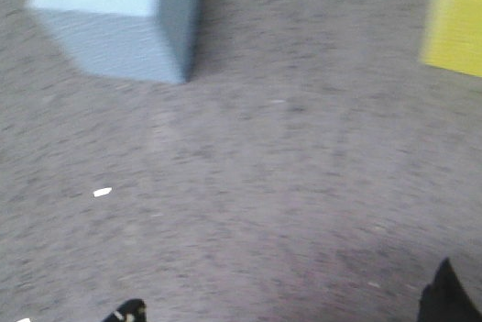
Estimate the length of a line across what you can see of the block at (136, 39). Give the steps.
Real size ~ 7.7 cm
Edge pixels: (56, 39), (194, 39)
Size in pixels = 194 - 56 = 138 px
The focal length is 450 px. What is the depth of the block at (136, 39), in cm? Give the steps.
Depth = focal length * real size / size in pixels = 450 * 7.7 / 138 = 25.1 cm
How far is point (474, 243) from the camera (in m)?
0.24
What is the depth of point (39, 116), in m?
0.27
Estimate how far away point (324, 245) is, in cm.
24.0
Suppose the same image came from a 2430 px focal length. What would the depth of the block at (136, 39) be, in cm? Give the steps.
Depth = focal length * real size / size in pixels = 2430 * 7.7 / 138 = 135.6 cm
